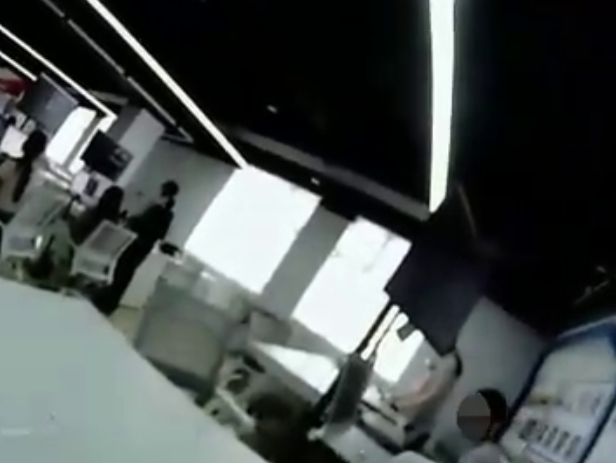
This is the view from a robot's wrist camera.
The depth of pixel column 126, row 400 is 0.68 meters.
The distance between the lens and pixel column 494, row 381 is 3.79 meters.
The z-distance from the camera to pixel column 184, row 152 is 6.26 meters.
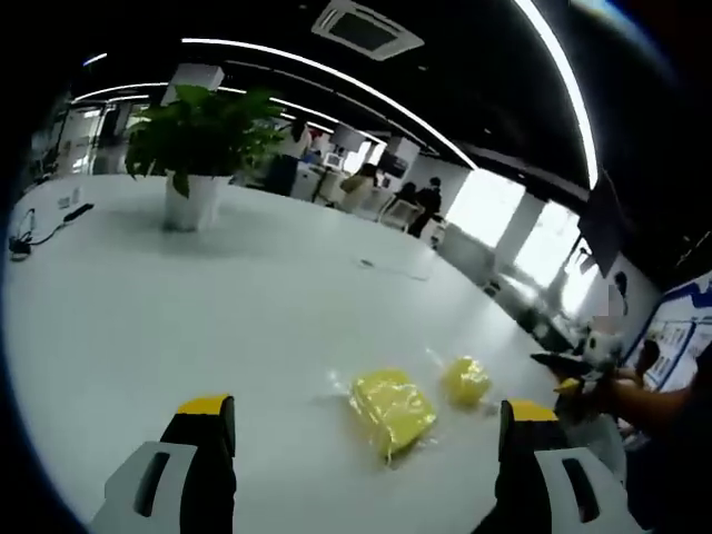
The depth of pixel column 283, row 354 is 0.26 meters.
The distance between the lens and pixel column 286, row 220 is 0.67 meters.
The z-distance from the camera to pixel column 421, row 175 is 6.05 meters.
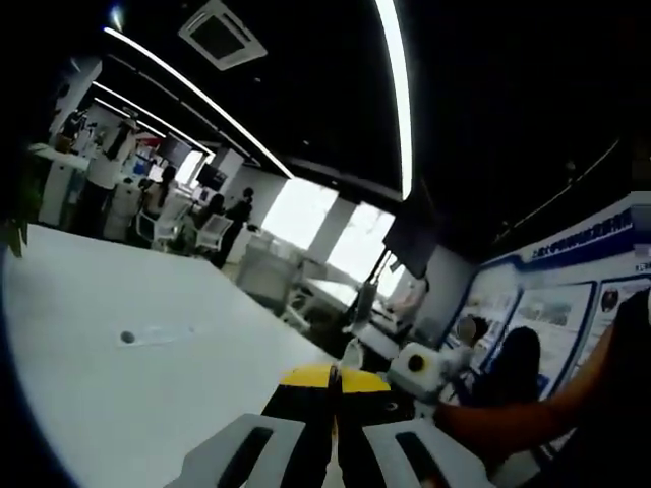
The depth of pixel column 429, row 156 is 2.37 meters.
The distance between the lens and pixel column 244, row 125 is 3.26 meters.
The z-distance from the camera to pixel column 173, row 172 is 1.89 meters.
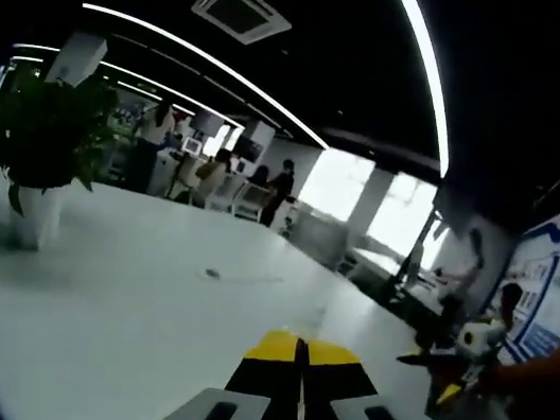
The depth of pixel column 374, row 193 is 4.91 meters.
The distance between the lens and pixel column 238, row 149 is 3.64 meters.
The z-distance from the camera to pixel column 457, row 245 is 3.33 meters.
